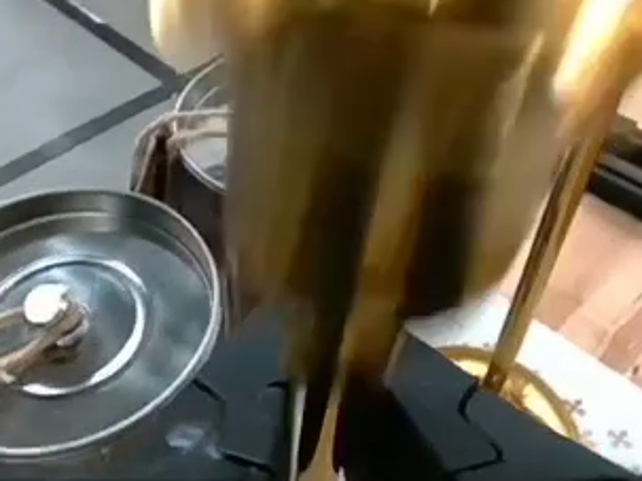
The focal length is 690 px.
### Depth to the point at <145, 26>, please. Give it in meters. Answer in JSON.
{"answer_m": 2.263}

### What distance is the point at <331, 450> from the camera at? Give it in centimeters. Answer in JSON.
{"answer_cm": 9.1}

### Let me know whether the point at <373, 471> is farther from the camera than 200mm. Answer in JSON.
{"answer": false}

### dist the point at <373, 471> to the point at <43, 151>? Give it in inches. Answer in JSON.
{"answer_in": 76.1}

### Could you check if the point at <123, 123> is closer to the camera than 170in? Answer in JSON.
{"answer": true}

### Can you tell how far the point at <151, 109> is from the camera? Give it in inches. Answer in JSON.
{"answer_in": 77.5}

